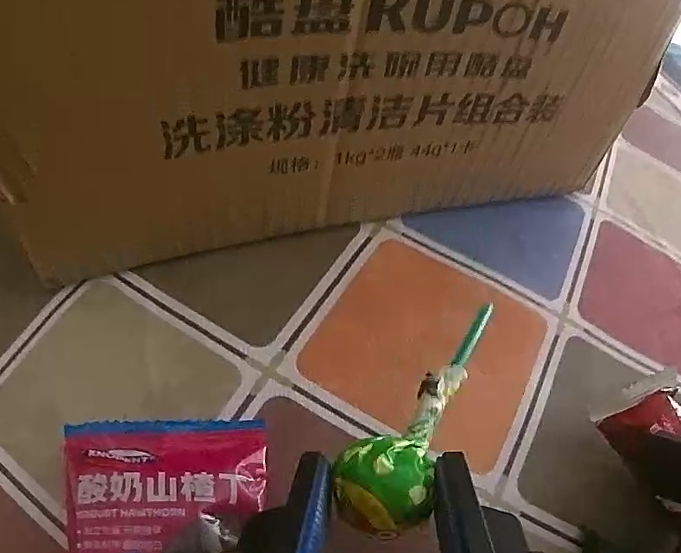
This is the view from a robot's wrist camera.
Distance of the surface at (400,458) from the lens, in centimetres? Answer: That's 11.2 cm.
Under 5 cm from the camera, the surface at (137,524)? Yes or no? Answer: no
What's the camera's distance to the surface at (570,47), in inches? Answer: The surface at (570,47) sits about 5.9 in away.
